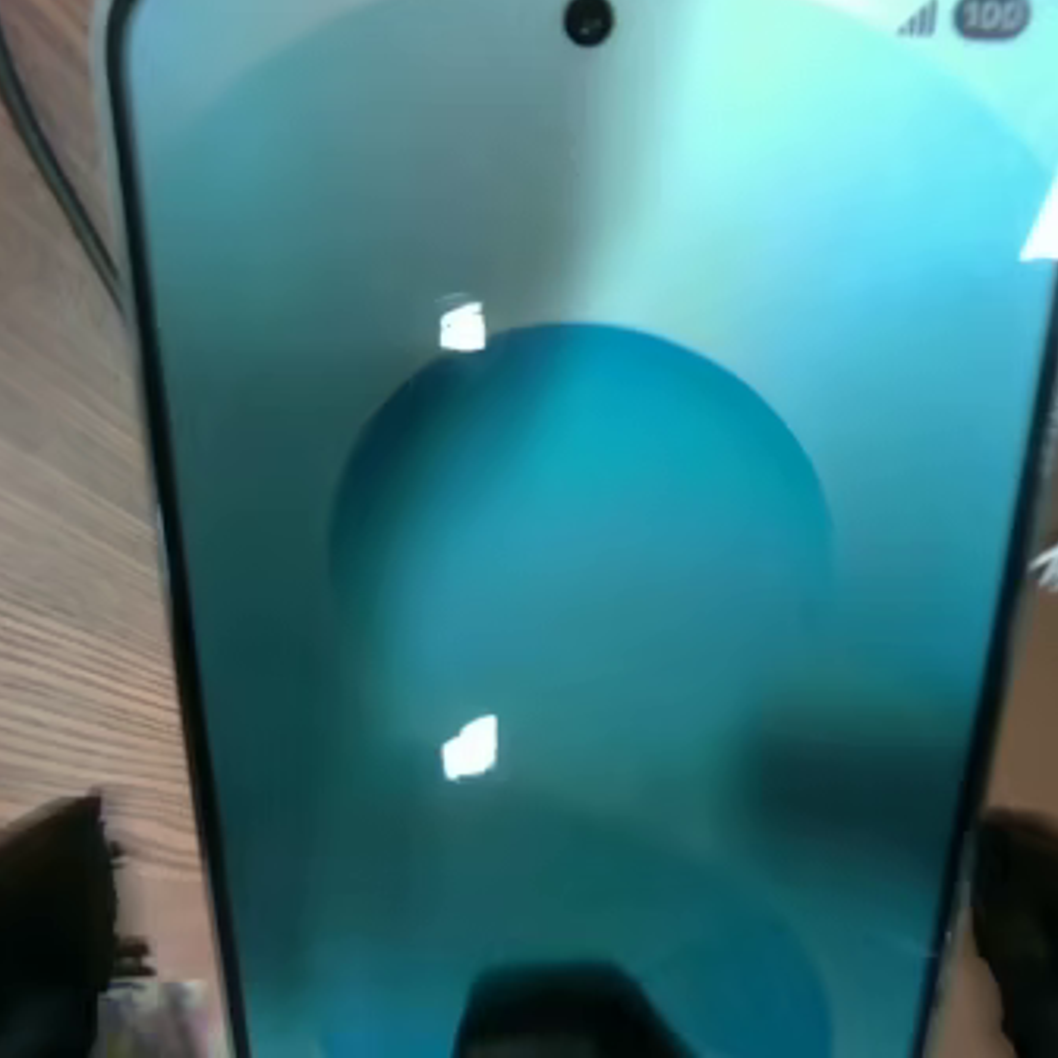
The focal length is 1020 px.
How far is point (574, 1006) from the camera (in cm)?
9.4
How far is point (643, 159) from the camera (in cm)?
7.0
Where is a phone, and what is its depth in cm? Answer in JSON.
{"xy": [612, 218], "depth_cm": 7.1}
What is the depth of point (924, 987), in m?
0.097
